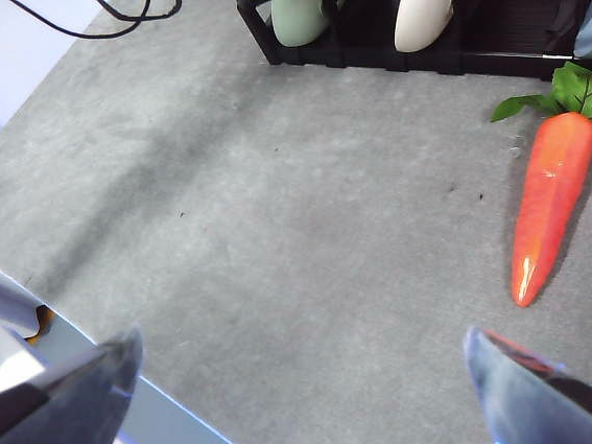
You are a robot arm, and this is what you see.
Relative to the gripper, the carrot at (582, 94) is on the right.
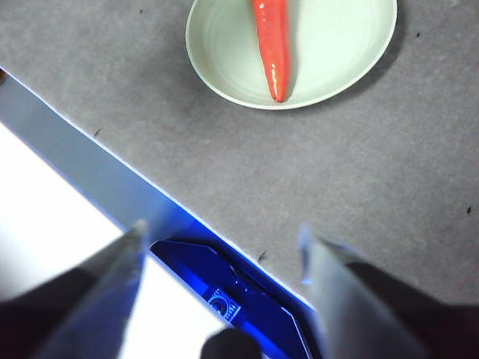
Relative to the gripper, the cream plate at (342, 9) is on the right.
